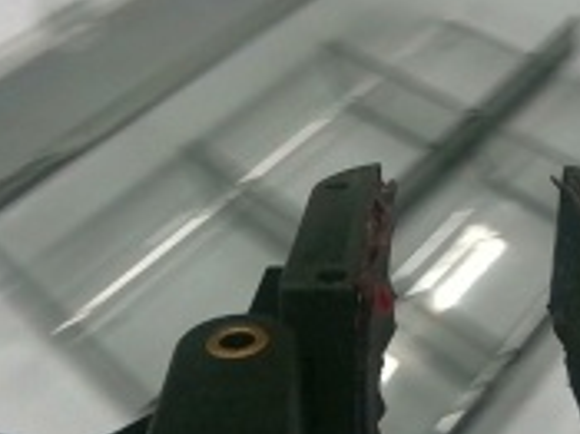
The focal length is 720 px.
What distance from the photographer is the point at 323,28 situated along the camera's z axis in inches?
9.27

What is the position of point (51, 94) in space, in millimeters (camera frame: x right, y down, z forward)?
(-88, -46, 286)

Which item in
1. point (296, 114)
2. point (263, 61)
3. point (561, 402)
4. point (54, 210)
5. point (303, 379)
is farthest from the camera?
point (296, 114)

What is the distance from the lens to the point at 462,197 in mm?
216

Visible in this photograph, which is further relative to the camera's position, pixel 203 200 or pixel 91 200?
pixel 203 200

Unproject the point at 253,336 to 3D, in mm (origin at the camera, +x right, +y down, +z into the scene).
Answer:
(-3, 12, 76)

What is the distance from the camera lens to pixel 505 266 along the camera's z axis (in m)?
0.198

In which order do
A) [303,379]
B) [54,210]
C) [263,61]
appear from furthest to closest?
[263,61] → [54,210] → [303,379]

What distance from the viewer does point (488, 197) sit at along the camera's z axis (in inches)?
8.45

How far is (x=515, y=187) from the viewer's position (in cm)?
21.5

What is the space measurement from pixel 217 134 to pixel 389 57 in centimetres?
7.8

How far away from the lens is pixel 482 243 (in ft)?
0.672

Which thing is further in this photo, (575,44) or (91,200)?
(575,44)

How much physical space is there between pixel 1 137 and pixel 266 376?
232 millimetres

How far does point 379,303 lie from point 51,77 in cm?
24.0

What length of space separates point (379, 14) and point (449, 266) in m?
0.101

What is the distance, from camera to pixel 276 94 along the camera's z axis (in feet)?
0.770

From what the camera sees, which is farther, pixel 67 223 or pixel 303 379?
pixel 67 223

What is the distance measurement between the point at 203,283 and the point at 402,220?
0.061m

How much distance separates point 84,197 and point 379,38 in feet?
0.387

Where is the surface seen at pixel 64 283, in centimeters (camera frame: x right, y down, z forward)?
(-6.4, 1.9, 22.3)

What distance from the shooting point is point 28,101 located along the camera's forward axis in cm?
28.6

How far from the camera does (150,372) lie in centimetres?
19.9
